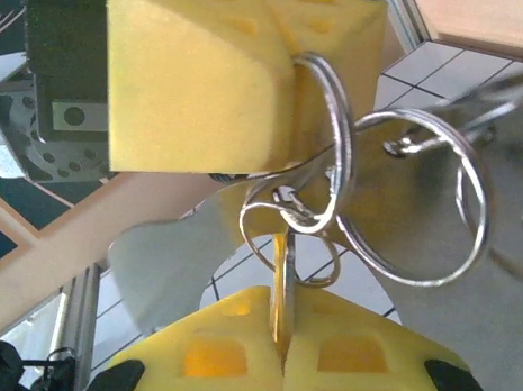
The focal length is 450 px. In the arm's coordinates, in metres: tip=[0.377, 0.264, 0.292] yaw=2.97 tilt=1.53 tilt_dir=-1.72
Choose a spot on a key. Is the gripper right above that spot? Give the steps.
Key: at (282, 293)
Going straight down, the gripper lands at: (282, 313)
Error right in the image ≈ 0.005 m
Error up in the image ≈ -0.006 m, ignoring height (the point only appears above the landing spot because of the viewpoint)
Image right, in the arm's axes = (cos(yaw), sin(yaw)) = (cos(2.97), sin(2.97)) = (-0.985, 0.171)
Image up, in the arm's axes = (-sin(yaw), cos(yaw)) = (-0.171, -0.985)
Move = error right · image right + error up · image up = 0.005 · (-0.985, 0.171) + (-0.006) · (-0.171, -0.985) = (-0.004, 0.007) m
New position = tip + move = (0.377, 0.264) + (-0.004, 0.007) = (0.373, 0.271) m
Distance to move = √((-0.004)² + 0.007²) = 0.008 m
Lined up (within 0.02 m)? 0.008 < 0.02, so yes
